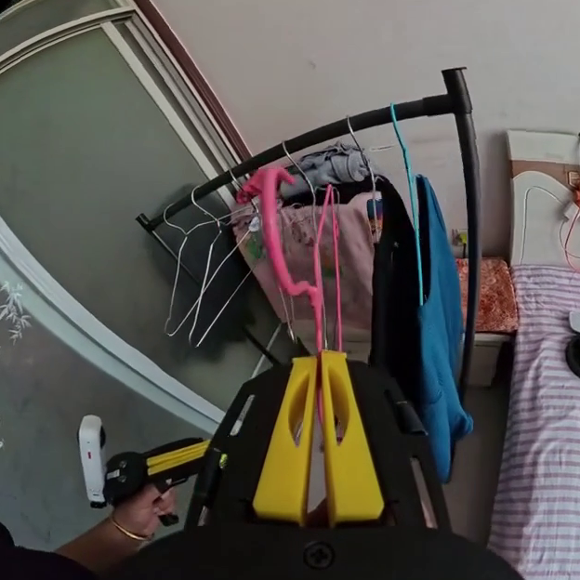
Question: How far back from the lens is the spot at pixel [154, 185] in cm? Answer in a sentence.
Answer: The range from the camera to the spot at pixel [154, 185] is 97.4 centimeters.

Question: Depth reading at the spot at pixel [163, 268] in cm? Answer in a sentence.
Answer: Relative to the camera, the spot at pixel [163, 268] sits at a depth of 100.7 centimeters.

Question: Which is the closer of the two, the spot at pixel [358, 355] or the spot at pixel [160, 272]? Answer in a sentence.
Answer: In the comparison between the spot at pixel [358, 355] and the spot at pixel [160, 272], the closer to the camera is the spot at pixel [160, 272].

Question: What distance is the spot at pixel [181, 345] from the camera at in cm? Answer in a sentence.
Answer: From the viewpoint of this photo, the spot at pixel [181, 345] is 105.2 centimeters away.

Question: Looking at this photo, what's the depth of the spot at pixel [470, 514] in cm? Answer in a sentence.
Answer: Along the camera's viewing axis, the spot at pixel [470, 514] is 67.9 centimeters out.

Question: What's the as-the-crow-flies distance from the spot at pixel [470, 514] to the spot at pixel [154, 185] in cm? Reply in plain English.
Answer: Straight-line distance, the spot at pixel [470, 514] to the spot at pixel [154, 185]: 198.1 centimeters.

